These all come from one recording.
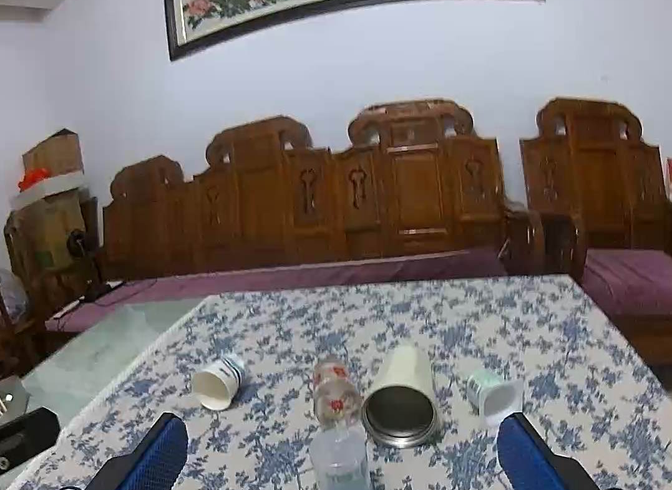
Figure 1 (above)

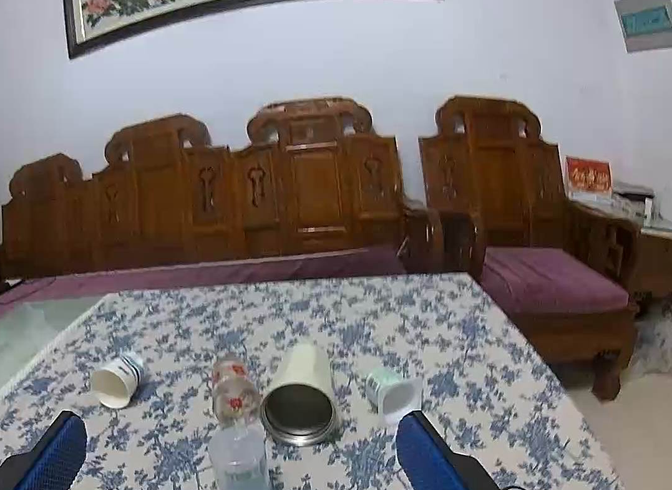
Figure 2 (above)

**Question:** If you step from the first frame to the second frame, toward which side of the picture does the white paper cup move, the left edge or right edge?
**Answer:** Left edge.

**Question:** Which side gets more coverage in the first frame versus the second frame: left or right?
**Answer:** Left.

